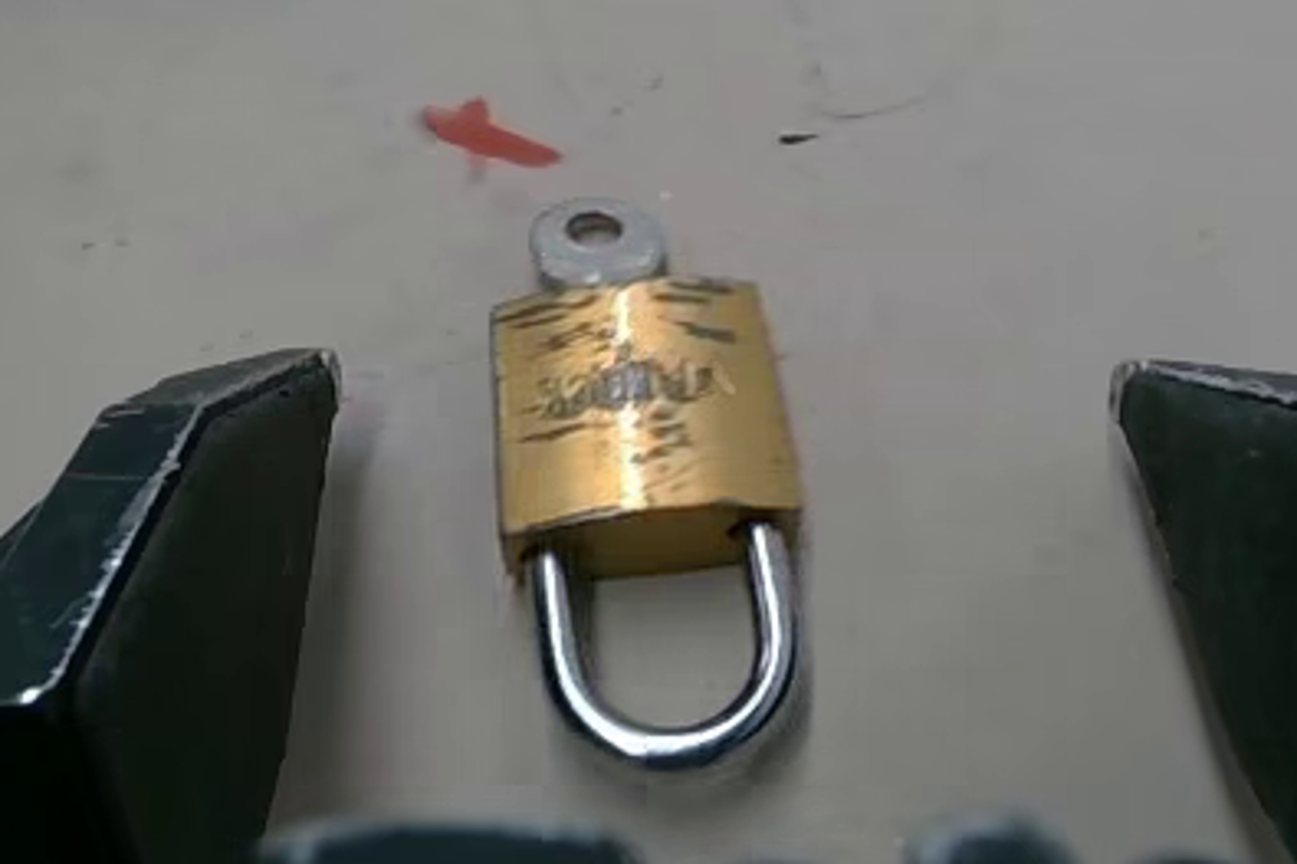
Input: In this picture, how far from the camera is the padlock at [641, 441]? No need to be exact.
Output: 10 cm
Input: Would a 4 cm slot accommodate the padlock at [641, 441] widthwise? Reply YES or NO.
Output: YES
